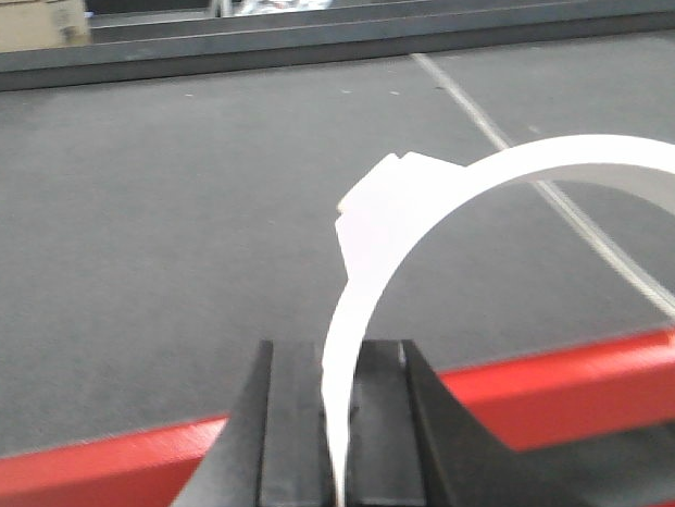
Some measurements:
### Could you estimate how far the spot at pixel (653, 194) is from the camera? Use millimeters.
It's 123 mm away.

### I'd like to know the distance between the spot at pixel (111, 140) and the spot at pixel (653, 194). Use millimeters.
The distance is about 888 mm.

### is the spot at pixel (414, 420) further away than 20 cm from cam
No.

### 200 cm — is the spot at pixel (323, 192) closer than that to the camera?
Yes.

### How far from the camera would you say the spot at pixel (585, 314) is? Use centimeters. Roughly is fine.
It's 51 cm away.

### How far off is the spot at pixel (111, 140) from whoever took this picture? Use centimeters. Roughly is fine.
Looks like 87 cm.

